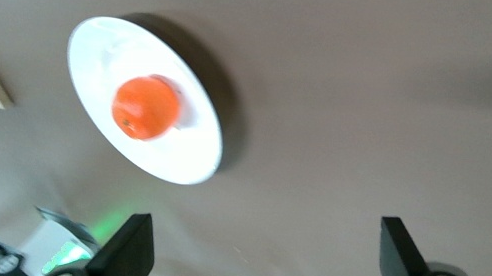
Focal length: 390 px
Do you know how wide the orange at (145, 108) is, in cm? I'd say 6.7 centimeters.
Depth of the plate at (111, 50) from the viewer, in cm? 44.4 centimeters.
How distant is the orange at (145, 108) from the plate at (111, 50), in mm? About 98 millimeters, straight-line.
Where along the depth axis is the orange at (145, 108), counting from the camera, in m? It's roughly 0.396 meters from the lens.
